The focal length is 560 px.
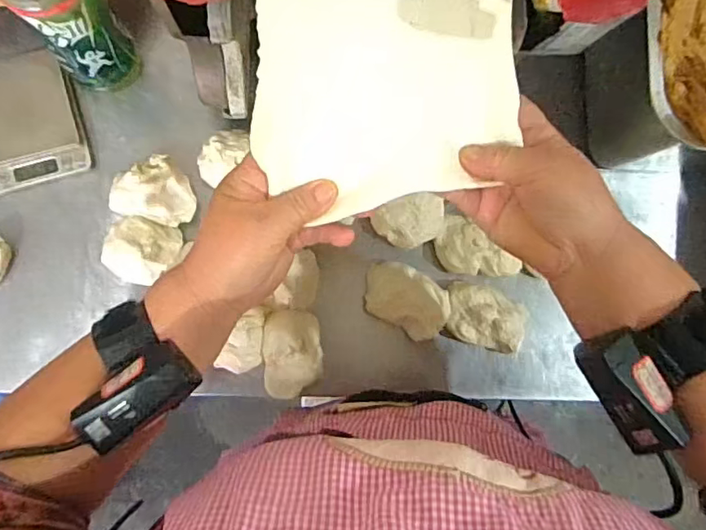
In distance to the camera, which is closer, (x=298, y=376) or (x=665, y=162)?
(x=298, y=376)

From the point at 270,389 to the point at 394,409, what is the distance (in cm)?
13.1

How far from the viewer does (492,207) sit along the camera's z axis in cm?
37.8

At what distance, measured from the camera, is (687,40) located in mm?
515

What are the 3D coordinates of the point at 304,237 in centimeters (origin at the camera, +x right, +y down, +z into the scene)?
(-3.3, -1.8, 37.8)

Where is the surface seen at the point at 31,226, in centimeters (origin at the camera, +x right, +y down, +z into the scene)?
(-31.8, -3.7, 54.6)

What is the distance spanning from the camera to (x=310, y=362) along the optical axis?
20.40 inches

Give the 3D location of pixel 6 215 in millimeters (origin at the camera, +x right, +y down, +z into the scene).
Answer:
(-341, -48, 545)

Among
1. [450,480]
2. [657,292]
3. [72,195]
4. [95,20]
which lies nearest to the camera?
[450,480]

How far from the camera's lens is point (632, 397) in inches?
11.94

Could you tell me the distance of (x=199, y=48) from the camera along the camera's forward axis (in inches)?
18.97

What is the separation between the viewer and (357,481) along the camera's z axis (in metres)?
0.283

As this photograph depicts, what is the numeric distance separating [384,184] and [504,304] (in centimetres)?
25.0

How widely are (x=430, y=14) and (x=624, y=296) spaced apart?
209 millimetres

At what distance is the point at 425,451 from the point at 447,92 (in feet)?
0.725

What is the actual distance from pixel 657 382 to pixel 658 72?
0.281 meters

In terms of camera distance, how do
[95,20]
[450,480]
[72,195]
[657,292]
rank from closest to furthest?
[450,480] < [657,292] < [95,20] < [72,195]

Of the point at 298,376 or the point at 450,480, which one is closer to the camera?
the point at 450,480

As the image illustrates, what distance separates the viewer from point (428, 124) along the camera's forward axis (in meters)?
0.366

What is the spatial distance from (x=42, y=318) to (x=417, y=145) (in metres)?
0.407

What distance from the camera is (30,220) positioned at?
0.546 metres

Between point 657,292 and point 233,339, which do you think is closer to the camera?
point 657,292

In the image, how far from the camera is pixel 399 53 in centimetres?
35.7
